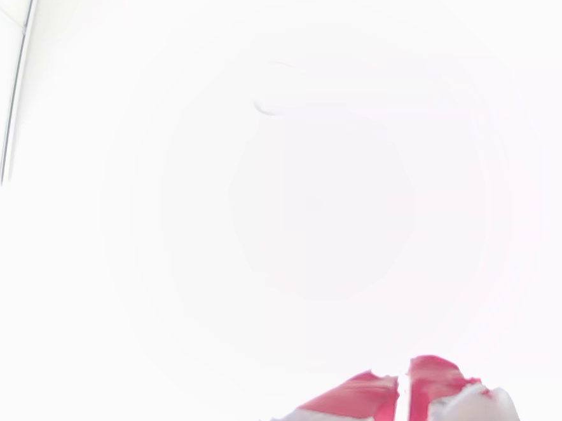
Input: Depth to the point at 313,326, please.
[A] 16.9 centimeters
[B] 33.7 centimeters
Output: [B] 33.7 centimeters
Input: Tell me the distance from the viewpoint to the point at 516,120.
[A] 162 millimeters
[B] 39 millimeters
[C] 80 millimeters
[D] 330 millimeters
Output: [D] 330 millimeters
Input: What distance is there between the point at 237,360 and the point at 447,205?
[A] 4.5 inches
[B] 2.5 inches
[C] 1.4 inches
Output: [A] 4.5 inches
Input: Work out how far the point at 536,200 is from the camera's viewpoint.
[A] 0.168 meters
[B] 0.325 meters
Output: [B] 0.325 meters
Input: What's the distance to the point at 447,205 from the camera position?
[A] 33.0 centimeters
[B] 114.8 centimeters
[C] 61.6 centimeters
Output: [A] 33.0 centimeters
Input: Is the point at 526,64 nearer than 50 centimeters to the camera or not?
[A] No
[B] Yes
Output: [B] Yes
